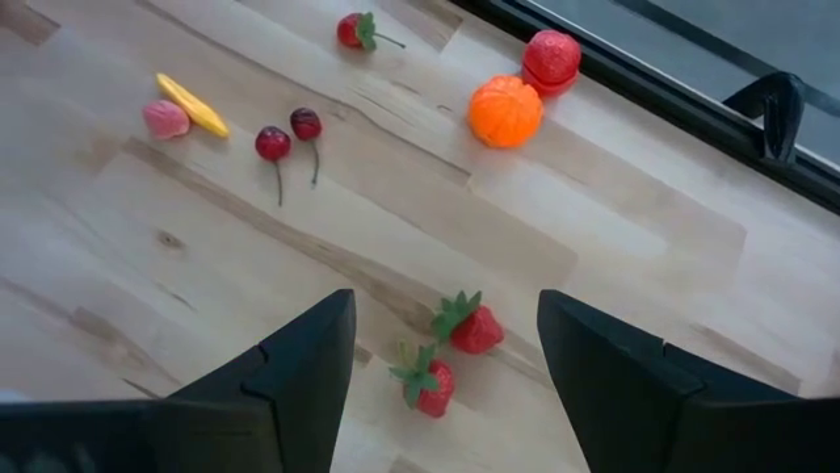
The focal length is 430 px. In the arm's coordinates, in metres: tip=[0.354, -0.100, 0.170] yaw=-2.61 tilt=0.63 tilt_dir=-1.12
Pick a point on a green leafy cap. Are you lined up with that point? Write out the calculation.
Green leafy cap: pixel (456, 309)
Going straight down, the gripper lands at: (418, 333)
Error right in the picture ≈ 0.023 m
Error up in the picture ≈ 0.015 m
Picture right, in the arm's axes = (cos(yaw), sin(yaw)) = (cos(-2.61), sin(-2.61)) = (-0.862, -0.507)
Picture up, in the arm's axes = (-sin(yaw), cos(yaw)) = (0.507, -0.862)
Move = error right · picture right + error up · picture up = 0.023 · (-0.862, -0.507) + 0.015 · (0.507, -0.862) = (-0.012, -0.025) m
Goal = tip + move = (0.354, -0.100) + (-0.012, -0.025) = (0.342, -0.125) m
Distance to move = √((-0.012)² + (-0.025)²) = 0.028 m
Lined up (within 0.02 m)? 0.028 ≥ 0.02, so no
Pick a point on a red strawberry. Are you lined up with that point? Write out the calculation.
Red strawberry: pixel (357, 33)
Going straight down, the gripper lands at: (418, 333)
Error right in the picture ≈ -0.047 m
Error up in the picture ≈ 0.216 m
Picture right, in the arm's axes = (cos(yaw), sin(yaw)) = (cos(-2.61), sin(-2.61)) = (-0.862, -0.507)
Picture up, in the arm's axes = (-sin(yaw), cos(yaw)) = (0.507, -0.862)
Move = error right · picture right + error up · picture up = -0.047 · (-0.862, -0.507) + 0.216 · (0.507, -0.862) = (0.150, -0.162) m
Goal = tip + move = (0.354, -0.100) + (0.150, -0.162) = (0.504, -0.262) m
Distance to move = √(0.150² + (-0.162)²) = 0.221 m
Lined up (within 0.02 m)? 0.221 ≥ 0.02, so no
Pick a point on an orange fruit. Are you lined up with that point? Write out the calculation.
Orange fruit: pixel (505, 104)
Going straight down, the gripper lands at: (418, 333)
Error right in the picture ≈ 0.057 m
Error up in the picture ≈ 0.153 m
Picture right, in the arm's axes = (cos(yaw), sin(yaw)) = (cos(-2.61), sin(-2.61)) = (-0.862, -0.507)
Picture up, in the arm's axes = (-sin(yaw), cos(yaw)) = (0.507, -0.862)
Move = error right · picture right + error up · picture up = 0.057 · (-0.862, -0.507) + 0.153 · (0.507, -0.862) = (0.028, -0.161) m
Goal = tip + move = (0.354, -0.100) + (0.028, -0.161) = (0.382, -0.261) m
Distance to move = √(0.028² + (-0.161)²) = 0.163 m
Lined up (within 0.02 m)? 0.163 ≥ 0.02, so no
